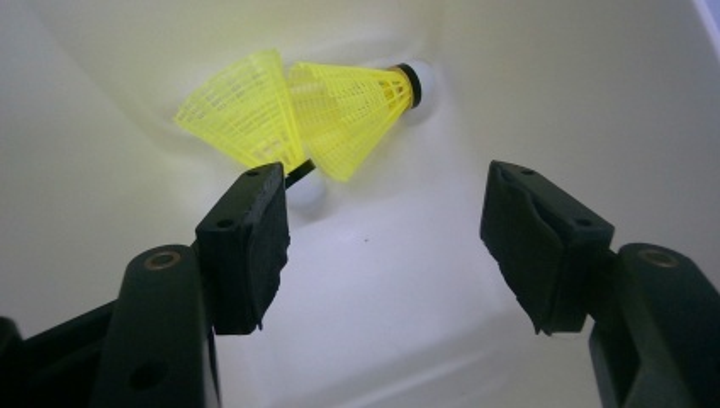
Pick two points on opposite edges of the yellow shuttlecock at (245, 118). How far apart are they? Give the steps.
Actual size: about 5.0 cm
Edge pixels: (192, 132), (293, 107)
Size in pixels = sqrt((293 - 192)^2 + (132 - 107)^2) = 104 px
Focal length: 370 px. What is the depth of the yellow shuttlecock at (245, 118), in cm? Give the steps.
Distance from the camera = focal length * actual size / size in pixels = 370 * 5.0 / 104 = 17.8 cm
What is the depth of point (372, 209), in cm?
22.0
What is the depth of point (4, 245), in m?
0.218
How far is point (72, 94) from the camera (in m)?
0.228
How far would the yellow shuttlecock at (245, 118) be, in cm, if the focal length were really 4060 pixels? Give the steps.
Distance from the camera = focal length * actual size / size in pixels = 4060 * 5.0 / 104 = 195.2 cm
